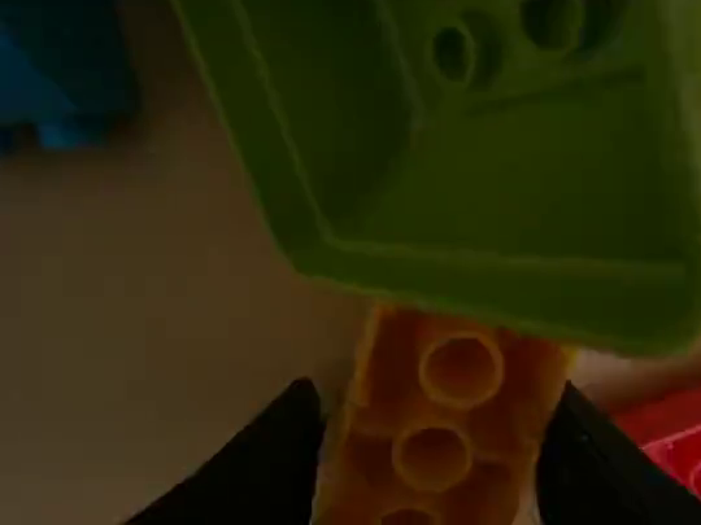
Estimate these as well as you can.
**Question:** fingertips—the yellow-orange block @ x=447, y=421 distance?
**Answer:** 2 centimeters

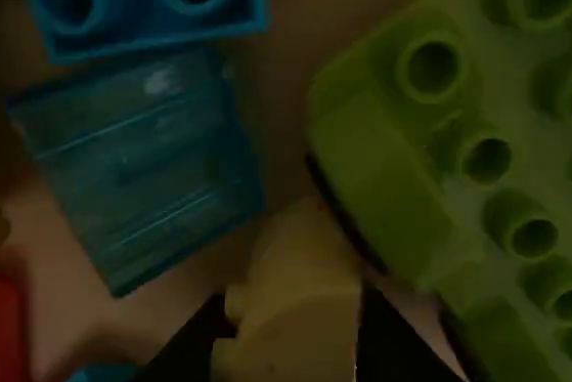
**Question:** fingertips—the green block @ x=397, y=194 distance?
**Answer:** 5 centimeters

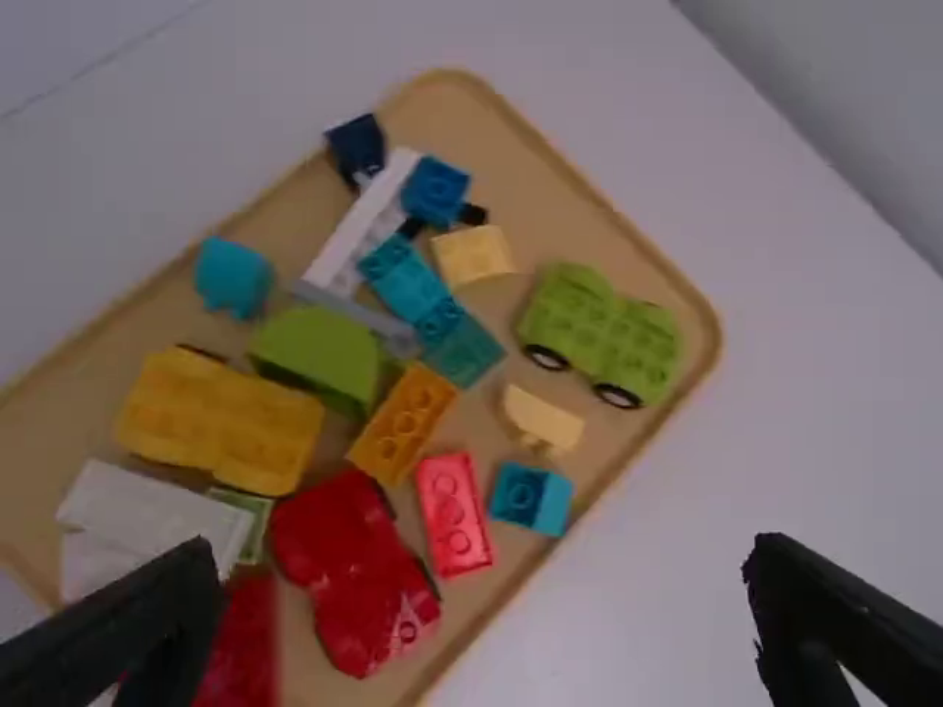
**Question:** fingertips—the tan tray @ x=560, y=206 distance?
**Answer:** 32 centimeters

